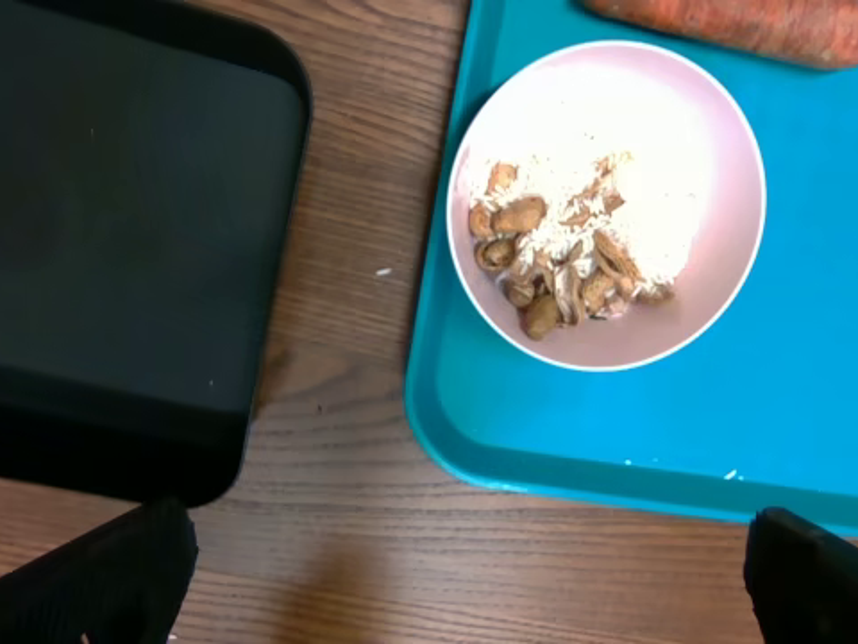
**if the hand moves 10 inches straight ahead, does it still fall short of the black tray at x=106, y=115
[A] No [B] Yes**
[A]

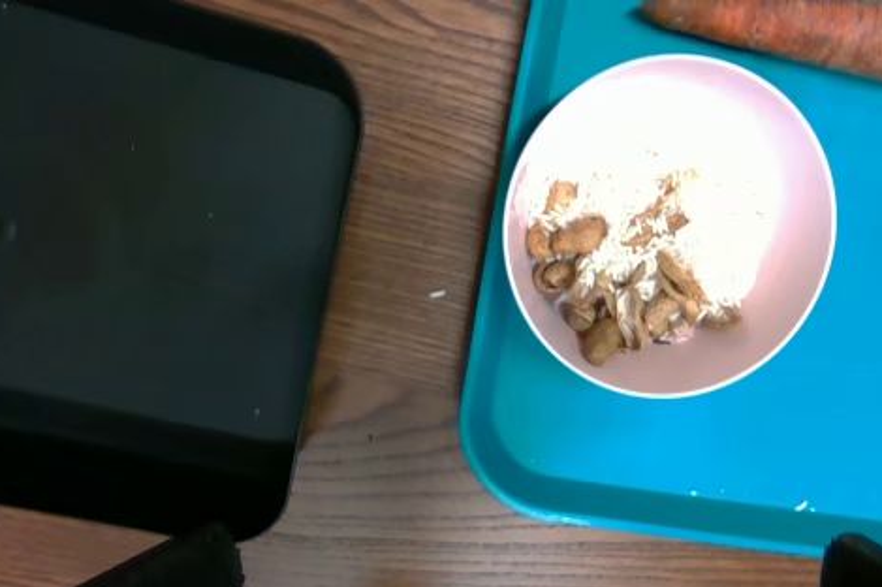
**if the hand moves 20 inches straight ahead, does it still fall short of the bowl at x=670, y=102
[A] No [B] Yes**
[A]

